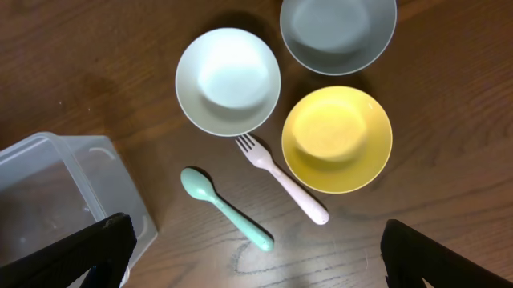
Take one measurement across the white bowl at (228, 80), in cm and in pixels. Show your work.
True span ≈ 12.1 cm
Edges: (228, 28), (228, 136)
Apparent span = 136 - 28 = 108 px
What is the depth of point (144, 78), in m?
0.35
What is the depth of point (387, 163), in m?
0.33
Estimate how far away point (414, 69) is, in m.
0.31
